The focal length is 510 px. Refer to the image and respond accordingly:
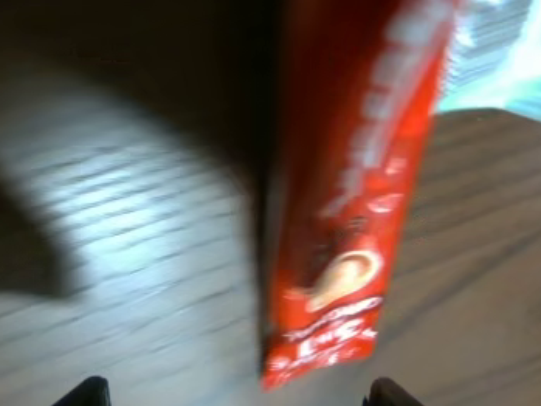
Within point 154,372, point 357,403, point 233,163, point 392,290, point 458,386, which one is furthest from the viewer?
point 458,386

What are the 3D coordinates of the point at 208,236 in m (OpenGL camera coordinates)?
(-0.014, -0.008, -0.112)

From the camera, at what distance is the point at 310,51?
85 mm

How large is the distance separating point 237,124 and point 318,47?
0.024 metres

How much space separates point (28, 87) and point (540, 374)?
9.45 inches

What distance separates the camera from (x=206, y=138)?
10.0 cm

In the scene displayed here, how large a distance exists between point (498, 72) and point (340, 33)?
49 mm

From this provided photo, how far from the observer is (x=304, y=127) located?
93 mm

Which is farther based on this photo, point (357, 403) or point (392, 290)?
point (357, 403)

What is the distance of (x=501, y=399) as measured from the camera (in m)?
0.229

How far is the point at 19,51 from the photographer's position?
7.7cm

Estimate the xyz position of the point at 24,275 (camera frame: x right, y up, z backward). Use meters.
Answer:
(-0.050, -0.015, -0.097)

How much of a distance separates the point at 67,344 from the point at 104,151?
0.049 metres

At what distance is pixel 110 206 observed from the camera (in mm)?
98

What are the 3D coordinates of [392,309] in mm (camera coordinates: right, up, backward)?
(37, -33, -157)

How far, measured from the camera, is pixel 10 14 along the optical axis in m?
0.074

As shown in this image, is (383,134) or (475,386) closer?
(383,134)

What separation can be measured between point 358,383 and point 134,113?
4.94 inches

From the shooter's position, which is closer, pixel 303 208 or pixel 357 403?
pixel 303 208

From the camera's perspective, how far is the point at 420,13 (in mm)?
78

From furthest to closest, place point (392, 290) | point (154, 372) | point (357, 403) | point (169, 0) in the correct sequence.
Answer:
point (357, 403)
point (392, 290)
point (154, 372)
point (169, 0)

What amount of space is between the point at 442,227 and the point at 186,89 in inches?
3.43

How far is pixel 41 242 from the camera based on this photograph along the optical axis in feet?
0.313
